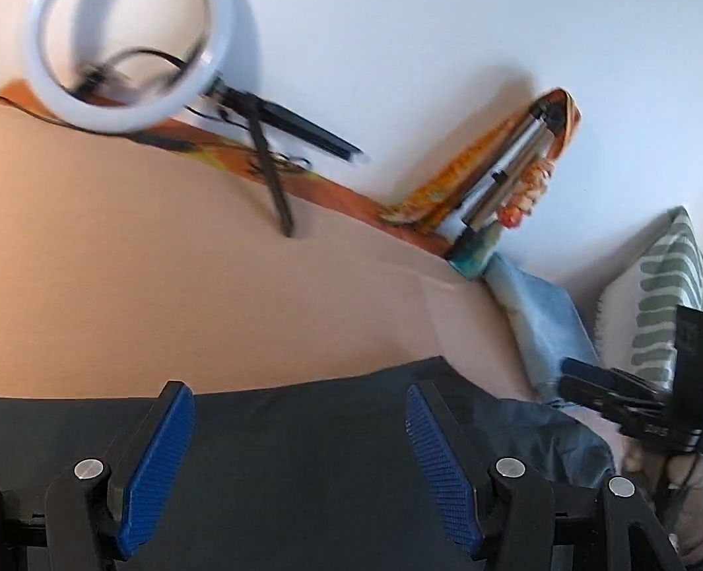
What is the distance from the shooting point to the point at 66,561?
0.042m

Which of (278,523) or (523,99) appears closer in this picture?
(278,523)

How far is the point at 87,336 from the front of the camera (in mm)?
234

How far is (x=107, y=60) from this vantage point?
1.255 feet

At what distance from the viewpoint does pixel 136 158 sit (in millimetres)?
377

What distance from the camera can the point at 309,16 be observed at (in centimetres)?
40.9

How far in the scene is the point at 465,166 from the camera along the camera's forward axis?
574 millimetres

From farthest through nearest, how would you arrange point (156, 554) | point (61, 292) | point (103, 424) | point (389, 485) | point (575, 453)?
point (575, 453), point (389, 485), point (61, 292), point (103, 424), point (156, 554)

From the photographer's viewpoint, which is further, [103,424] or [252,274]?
[252,274]

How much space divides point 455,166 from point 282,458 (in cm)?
48.9

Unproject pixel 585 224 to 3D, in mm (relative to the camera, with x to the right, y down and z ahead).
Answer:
(503, -128, 755)

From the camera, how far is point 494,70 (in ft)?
1.618

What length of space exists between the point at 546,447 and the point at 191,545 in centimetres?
38.7

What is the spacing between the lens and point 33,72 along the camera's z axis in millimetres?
290

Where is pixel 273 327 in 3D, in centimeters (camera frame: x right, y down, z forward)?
(-6.6, 3.6, 34.2)

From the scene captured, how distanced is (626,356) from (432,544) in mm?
780

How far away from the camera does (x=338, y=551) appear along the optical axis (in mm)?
227

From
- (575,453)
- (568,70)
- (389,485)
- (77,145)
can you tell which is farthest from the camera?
(568,70)

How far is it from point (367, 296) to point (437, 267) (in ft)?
0.606

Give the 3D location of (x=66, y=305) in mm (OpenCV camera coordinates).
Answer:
(-201, 15, 237)

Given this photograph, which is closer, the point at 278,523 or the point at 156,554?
the point at 156,554

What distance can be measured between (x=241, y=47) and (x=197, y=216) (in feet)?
0.753

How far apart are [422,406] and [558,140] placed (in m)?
0.535
